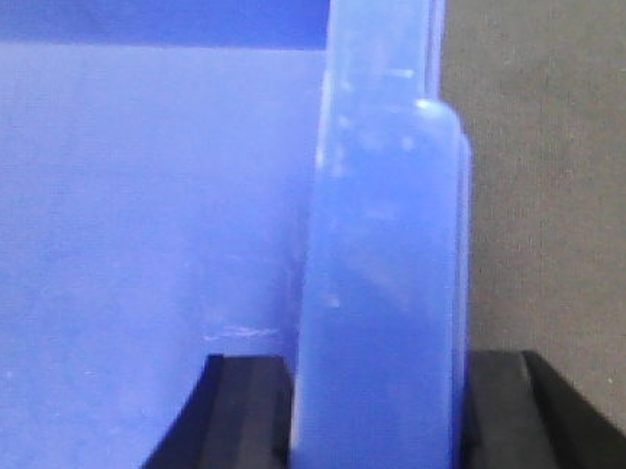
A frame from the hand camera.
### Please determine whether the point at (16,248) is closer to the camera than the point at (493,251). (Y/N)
Y

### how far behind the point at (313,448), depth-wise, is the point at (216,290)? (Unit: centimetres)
approx. 18.7 cm

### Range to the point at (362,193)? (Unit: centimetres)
approx. 10.0 cm

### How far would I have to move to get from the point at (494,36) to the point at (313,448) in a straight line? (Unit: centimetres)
approx. 47.8 cm

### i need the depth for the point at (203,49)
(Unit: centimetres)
approx. 31.2 cm

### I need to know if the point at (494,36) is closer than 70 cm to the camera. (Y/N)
Y

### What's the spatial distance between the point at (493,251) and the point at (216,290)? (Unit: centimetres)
approx. 21.3 cm

